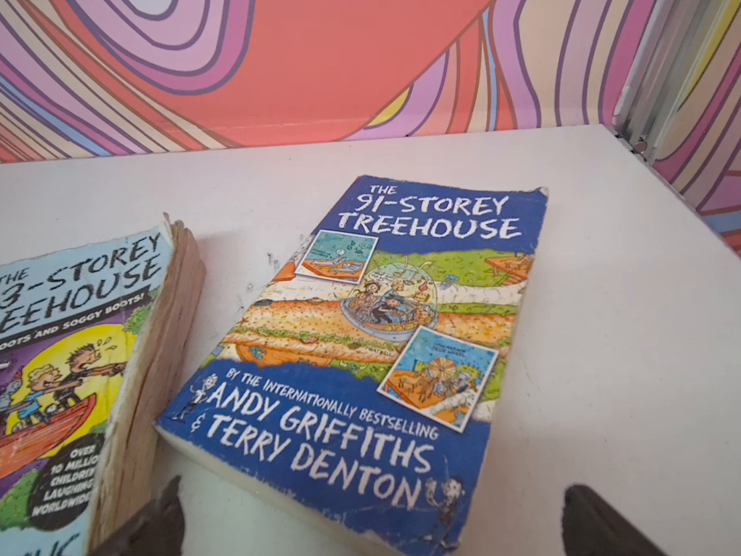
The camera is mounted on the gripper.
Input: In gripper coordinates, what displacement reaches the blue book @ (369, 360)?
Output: 0.7 cm left; 2.1 cm down; 8.3 cm forward
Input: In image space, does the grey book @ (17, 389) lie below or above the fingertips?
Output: above
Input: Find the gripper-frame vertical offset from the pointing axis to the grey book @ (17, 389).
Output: 3.3 cm down
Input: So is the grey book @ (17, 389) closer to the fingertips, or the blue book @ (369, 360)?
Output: blue book
